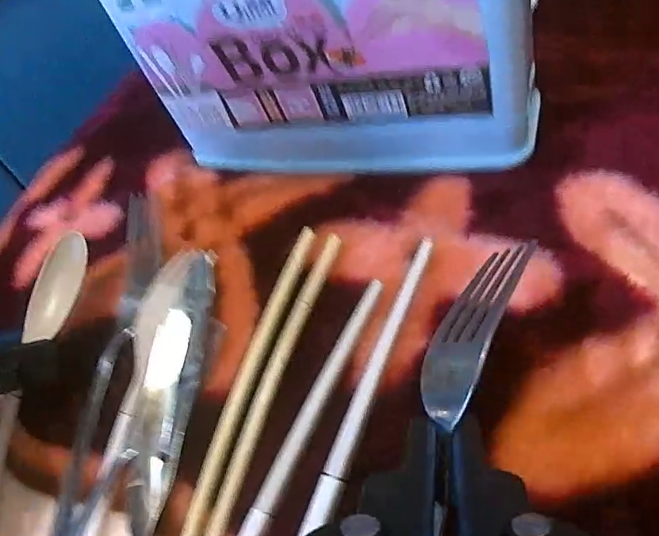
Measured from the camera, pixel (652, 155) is 177 millimetres away.
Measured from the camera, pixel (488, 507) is 79 millimetres away.
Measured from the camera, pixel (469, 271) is 168 millimetres away.
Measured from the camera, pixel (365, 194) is 212 millimetres away.
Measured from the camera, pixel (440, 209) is 195 millimetres away.
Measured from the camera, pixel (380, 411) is 147 millimetres away.
